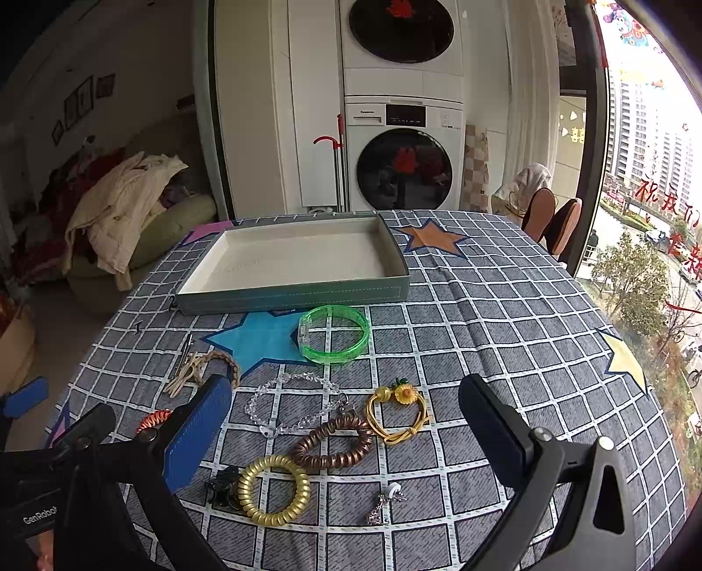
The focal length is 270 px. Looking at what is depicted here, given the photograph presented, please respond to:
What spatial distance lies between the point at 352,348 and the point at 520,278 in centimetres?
28.6

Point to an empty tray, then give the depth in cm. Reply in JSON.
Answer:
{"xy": [298, 295], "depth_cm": 30.3}

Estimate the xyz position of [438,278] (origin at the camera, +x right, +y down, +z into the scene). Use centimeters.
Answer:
(13.0, -2.9, 35.3)

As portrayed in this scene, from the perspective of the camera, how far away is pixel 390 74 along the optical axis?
93.4 cm

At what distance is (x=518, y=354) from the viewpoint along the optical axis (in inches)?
9.39

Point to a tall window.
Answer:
(649,185)

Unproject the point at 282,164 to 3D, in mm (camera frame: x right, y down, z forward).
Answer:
(-261, -583, 1035)

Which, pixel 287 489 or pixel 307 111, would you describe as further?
pixel 307 111

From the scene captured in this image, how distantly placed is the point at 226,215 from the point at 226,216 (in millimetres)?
11

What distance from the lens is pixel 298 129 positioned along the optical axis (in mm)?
1175

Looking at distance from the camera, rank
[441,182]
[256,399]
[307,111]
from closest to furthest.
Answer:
[256,399] < [307,111] < [441,182]

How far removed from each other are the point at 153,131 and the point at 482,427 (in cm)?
197.2

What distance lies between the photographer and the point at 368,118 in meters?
1.09

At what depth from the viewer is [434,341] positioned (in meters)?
0.26

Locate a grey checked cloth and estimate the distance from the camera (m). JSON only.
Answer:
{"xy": [504, 316], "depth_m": 0.286}

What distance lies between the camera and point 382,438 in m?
0.19

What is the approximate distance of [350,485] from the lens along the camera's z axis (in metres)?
0.16

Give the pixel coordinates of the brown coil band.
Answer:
(333, 447)

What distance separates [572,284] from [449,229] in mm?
259

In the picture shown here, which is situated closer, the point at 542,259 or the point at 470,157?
the point at 542,259

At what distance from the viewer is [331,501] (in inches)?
5.80
